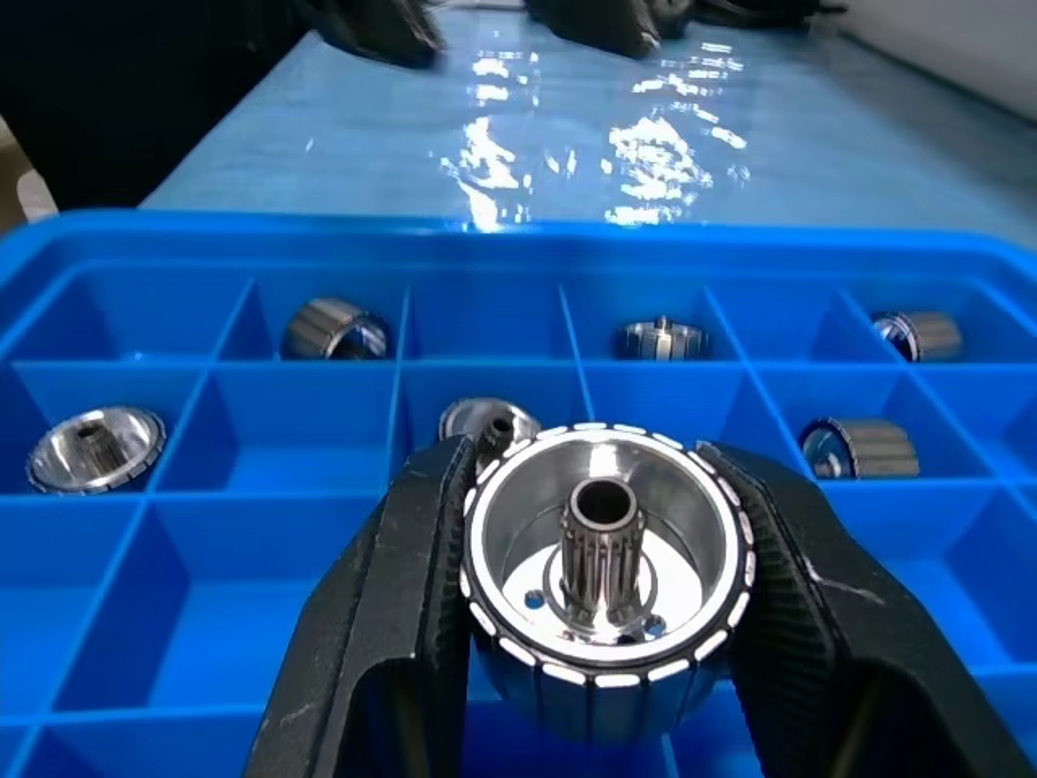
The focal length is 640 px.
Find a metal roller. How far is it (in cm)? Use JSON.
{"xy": [610, 563], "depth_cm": 7.2}
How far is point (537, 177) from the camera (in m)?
0.38
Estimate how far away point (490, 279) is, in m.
0.22
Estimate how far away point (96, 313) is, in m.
0.20
